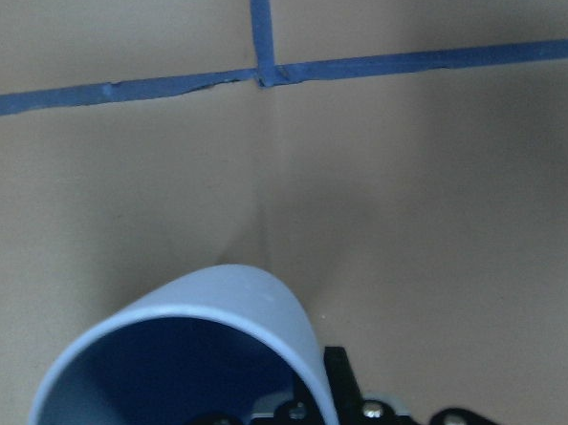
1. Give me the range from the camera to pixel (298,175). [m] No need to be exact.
Approx. 0.22 meters.
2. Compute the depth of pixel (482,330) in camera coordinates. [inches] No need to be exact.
Approx. 9 inches.
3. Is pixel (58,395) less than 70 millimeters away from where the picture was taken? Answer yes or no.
No.
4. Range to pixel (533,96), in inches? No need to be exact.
Approx. 9 inches.
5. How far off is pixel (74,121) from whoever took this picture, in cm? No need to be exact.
Approx. 22 centimeters.
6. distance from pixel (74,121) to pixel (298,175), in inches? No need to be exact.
Approx. 4 inches.
